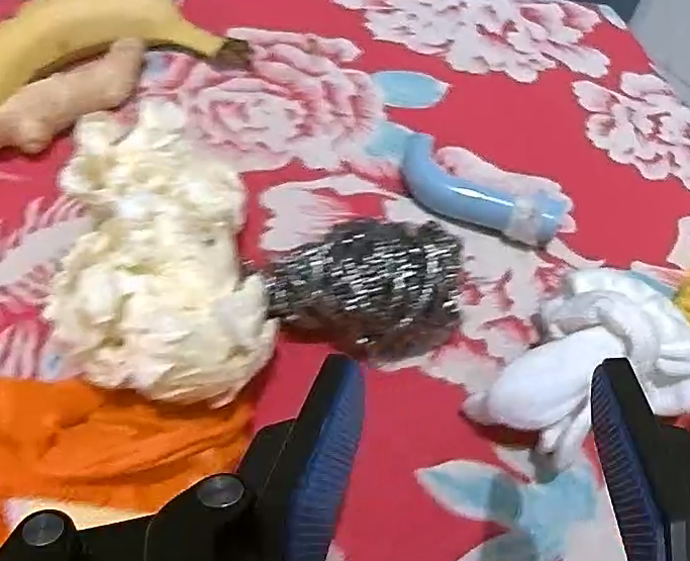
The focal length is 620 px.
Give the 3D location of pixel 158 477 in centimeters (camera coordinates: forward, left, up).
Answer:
(16.5, 5.4, -5.5)

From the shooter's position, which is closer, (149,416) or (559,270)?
(149,416)

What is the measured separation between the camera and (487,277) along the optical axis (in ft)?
0.79

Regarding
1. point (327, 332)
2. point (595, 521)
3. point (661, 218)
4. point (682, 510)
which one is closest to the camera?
point (682, 510)

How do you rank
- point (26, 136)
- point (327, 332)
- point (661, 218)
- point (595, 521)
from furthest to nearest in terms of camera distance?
point (661, 218) > point (26, 136) > point (327, 332) > point (595, 521)

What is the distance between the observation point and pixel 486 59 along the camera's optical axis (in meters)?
0.33

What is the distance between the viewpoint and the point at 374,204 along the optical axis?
0.26 m

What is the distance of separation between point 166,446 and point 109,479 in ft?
0.07

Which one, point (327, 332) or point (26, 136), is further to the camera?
point (26, 136)

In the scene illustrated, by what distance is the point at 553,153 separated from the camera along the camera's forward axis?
0.29 m

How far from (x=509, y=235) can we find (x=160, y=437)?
0.16m

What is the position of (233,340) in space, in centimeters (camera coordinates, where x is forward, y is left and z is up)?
(17.6, 3.2, -1.7)

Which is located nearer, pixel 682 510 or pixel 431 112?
pixel 682 510

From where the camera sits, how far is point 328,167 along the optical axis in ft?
0.87

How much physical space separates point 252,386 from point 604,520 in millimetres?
124

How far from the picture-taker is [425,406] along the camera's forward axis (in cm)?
20.5

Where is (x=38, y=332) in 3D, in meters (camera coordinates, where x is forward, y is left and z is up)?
(0.208, 0.113, -0.021)

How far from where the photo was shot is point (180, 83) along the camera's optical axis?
0.29 meters

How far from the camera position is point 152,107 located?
0.722 feet

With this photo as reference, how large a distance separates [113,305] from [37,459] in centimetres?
4.9

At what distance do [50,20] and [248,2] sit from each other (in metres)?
0.12

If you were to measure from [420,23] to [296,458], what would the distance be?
0.31m

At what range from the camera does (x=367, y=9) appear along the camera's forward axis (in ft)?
1.13
